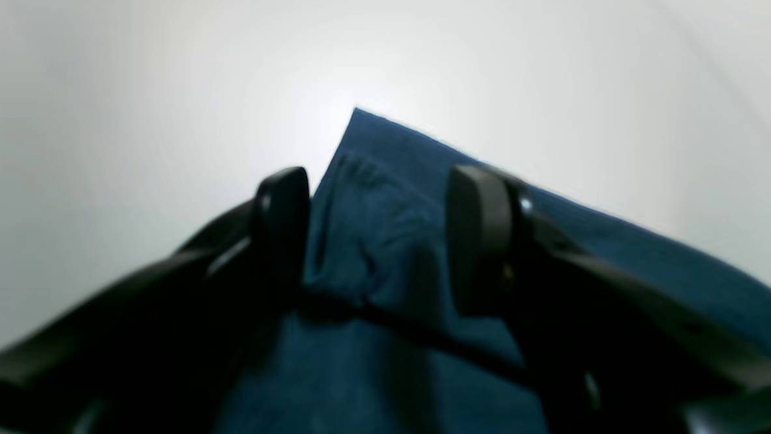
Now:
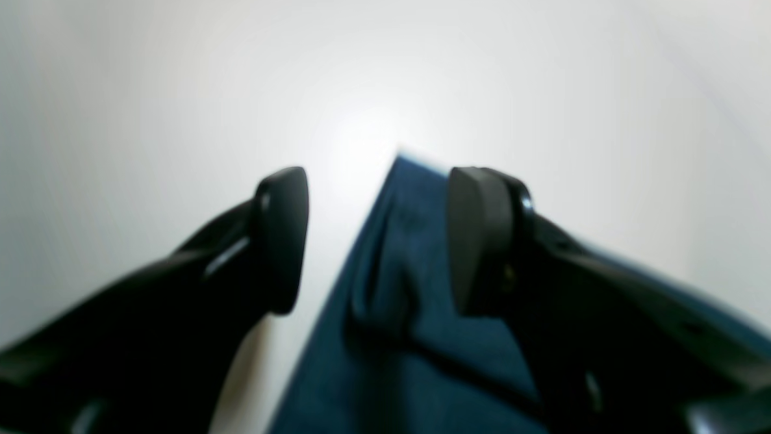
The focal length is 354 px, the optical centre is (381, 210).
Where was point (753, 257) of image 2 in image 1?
[746, 209]
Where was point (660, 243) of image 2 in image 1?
[650, 195]
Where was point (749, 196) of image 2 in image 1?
[743, 145]
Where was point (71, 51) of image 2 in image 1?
out of view
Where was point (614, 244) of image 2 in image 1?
[601, 197]
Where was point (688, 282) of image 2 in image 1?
[679, 235]
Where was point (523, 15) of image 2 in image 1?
out of view
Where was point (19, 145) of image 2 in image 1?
out of view
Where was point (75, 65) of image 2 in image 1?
out of view
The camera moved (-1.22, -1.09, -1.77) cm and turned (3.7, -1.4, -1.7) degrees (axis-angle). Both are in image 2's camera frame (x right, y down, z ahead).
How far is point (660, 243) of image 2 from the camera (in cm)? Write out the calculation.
In image 1: (650, 195)
Lens distortion: small
Without the rotation = (650, 195) rotated by (-3.7, 1.4, 1.7) degrees = (664, 226)
Parallax in y = 226 - 243 = -17 px
Pixels from centre = 226 - 210 = 16 px
Depth = (focal length × move down - pixels from centre × move ahead) / parallax = (354 × (-1.09) - 16 × (-1.77)) / (-17) = (-385.86 - (-28.32)) / (-17) = -357.54 / (-17) = 21.0 cm
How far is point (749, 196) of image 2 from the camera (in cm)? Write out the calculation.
In image 1: (743, 145)
Lens distortion: small
Without the rotation = (743, 145) rotated by (-3.7, 1.4, 1.7) degrees = (759, 178)
Parallax in y = 178 - 196 = -18 px
Pixels from centre = 178 - 210 = -32 px
Depth = (focal length × move down - pixels from centre × move ahead) / parallax = (354 × (-1.09) - (-32) × (-1.77)) / (-18) = (-385.86 - 56.64) / (-18) = -442.5 / (-18) = 24.6 cm
